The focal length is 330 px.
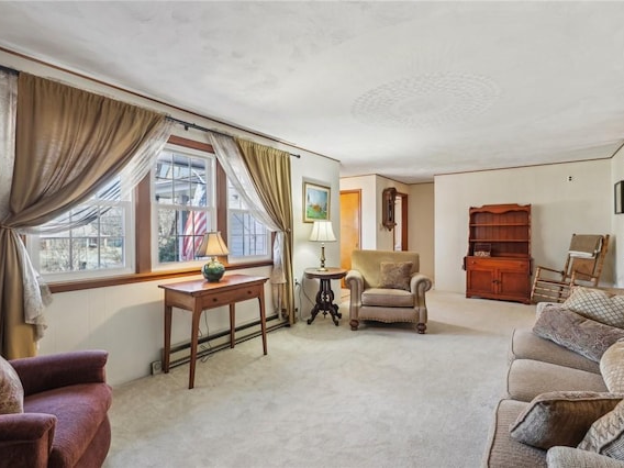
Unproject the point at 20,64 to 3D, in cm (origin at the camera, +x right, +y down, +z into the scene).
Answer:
(-182, -106, 214)

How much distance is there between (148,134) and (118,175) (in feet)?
1.33

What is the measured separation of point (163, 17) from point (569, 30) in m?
2.17

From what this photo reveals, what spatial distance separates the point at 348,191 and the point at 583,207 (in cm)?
384

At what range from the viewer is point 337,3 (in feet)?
5.21

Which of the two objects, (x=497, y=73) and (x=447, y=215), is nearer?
(x=497, y=73)

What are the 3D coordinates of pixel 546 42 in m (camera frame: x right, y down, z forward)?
(1.37, -1.12, 1.88)

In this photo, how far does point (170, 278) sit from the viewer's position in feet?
9.78

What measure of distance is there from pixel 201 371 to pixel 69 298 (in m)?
1.12

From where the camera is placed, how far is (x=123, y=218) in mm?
2741

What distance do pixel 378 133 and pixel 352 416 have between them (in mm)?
2814

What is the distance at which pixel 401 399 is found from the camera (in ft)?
7.44

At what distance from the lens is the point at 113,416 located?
215cm

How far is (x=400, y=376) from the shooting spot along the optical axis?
2.63 m

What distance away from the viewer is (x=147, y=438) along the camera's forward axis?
1914 millimetres

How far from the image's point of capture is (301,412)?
2139mm

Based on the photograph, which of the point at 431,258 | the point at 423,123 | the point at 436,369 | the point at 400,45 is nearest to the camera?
the point at 400,45

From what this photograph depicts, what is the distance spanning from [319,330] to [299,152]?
2.28 m

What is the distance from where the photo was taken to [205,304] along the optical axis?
2603 millimetres

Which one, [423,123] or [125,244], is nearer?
[125,244]

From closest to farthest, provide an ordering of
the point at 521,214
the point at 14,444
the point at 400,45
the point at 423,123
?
the point at 14,444 < the point at 400,45 < the point at 423,123 < the point at 521,214

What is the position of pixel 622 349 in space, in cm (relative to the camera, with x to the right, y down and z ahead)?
(144, 54, 149)
